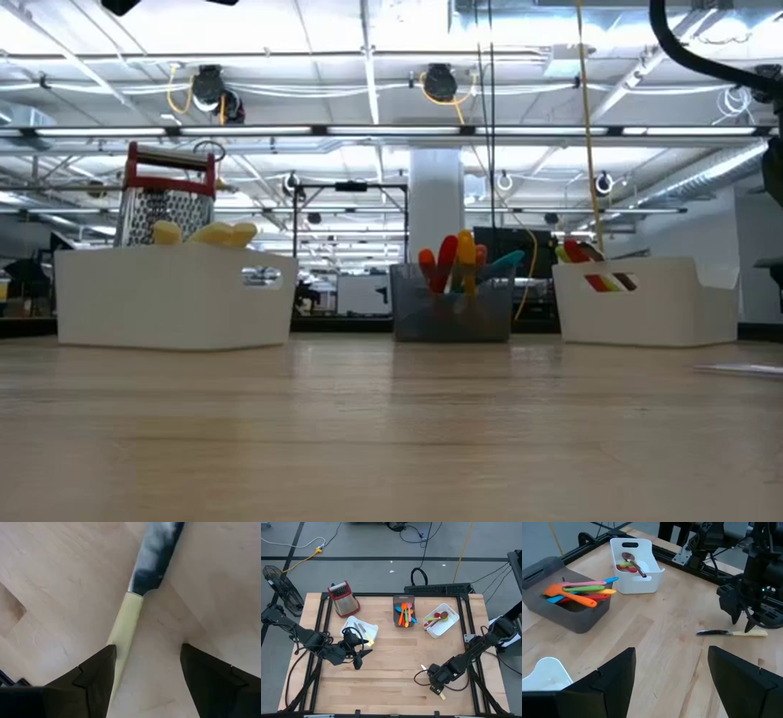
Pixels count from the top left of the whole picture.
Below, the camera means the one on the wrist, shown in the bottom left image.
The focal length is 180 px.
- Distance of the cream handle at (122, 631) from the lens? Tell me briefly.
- It's roughly 0.100 m from the lens.
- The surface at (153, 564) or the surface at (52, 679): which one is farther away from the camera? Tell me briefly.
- The surface at (52, 679) is further.
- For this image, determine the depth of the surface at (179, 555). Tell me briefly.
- It's 0.079 m away.
